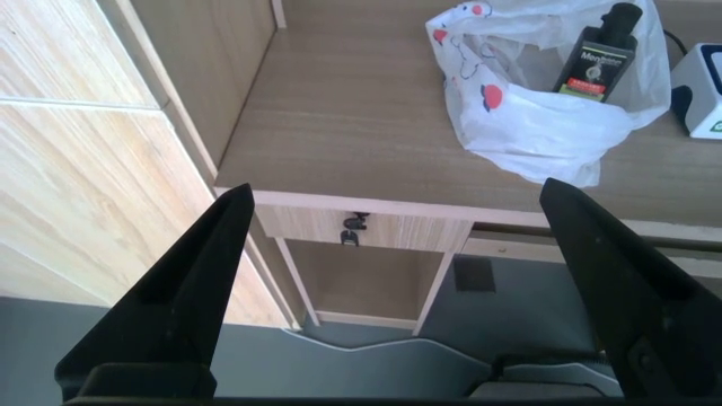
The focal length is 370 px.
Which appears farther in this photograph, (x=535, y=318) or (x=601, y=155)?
(x=535, y=318)

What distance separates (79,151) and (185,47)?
17.6cm

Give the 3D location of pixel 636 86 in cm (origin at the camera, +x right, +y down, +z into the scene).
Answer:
(33.7, -15.5, 45.6)

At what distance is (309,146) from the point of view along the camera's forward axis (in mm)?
458

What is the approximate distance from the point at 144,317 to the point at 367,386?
97.1cm

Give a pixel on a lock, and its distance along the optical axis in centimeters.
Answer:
(352, 229), 46.5 centimeters

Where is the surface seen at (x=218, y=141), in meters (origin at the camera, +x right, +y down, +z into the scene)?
(-0.169, -0.083, 0.435)

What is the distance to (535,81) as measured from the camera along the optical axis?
51.8 cm

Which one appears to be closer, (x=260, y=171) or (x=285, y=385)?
(x=260, y=171)

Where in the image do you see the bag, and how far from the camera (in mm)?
[542,96], 363 mm

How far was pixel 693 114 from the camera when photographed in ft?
1.50

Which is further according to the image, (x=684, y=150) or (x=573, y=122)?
(x=684, y=150)

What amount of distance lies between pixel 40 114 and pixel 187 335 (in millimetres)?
409

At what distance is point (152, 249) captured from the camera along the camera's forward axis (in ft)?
2.01

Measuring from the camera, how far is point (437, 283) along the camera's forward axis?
684 millimetres

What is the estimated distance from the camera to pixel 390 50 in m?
0.56

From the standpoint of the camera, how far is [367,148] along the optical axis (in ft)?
1.49

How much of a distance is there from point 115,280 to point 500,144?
0.81 m

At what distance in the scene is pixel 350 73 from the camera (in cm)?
53.3
